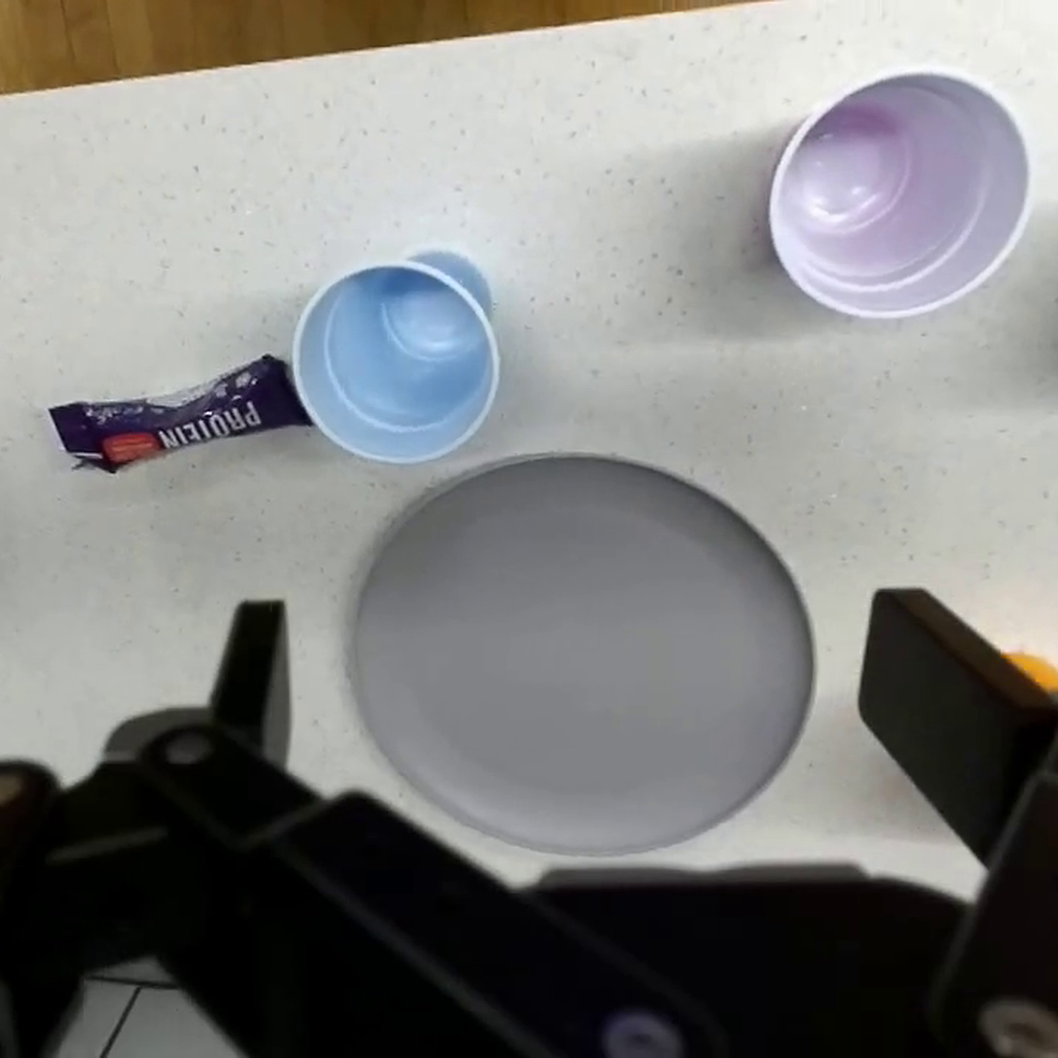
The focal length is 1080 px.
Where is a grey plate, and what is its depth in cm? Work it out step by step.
Pixel: (588, 653)
Endpoints: (347, 656), (813, 656)
Size in pixels = 813 - 347 = 466 px
True size ≈ 26.6 cm
Distance = focal length × true size / size in pixels = 1080 × 26.6 / 466 = 61.6 cm
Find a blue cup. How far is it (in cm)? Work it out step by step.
Pixel: (397, 362)
Endpoints: (293, 362), (497, 362)
Size in pixels = 497 - 293 = 204 px
True size ≈ 9.4 cm
Distance = focal length × true size / size in pixels = 1080 × 9.4 / 204 = 49.8 cm
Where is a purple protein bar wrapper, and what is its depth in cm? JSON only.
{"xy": [181, 416], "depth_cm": 59.8}
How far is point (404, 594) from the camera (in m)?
0.637
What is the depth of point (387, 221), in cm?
56.3
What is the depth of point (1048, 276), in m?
0.508
